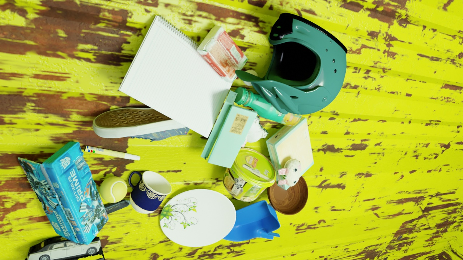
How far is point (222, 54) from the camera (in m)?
0.75
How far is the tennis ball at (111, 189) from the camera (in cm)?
82.8
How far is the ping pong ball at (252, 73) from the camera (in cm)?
83.9
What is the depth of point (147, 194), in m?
0.83
